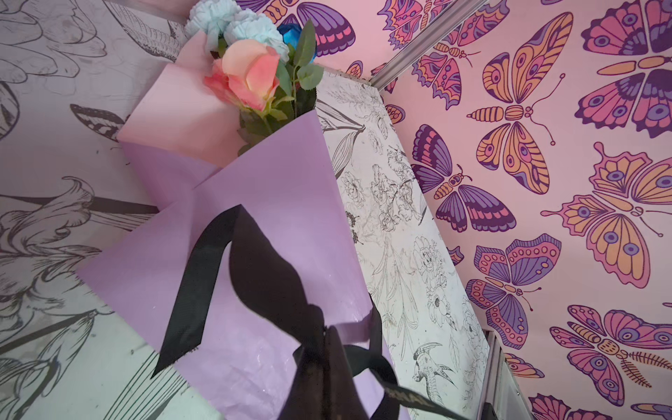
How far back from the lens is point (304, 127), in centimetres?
Looks like 26.9 centimetres.
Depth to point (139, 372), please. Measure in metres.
Approximately 0.168 metres.
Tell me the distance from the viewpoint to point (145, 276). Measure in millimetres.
177 millimetres or so.
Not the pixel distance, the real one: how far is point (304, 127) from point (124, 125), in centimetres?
Looks like 16.8 centimetres.
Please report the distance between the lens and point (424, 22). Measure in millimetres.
The depth is 565 millimetres.
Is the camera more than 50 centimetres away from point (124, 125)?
Nope
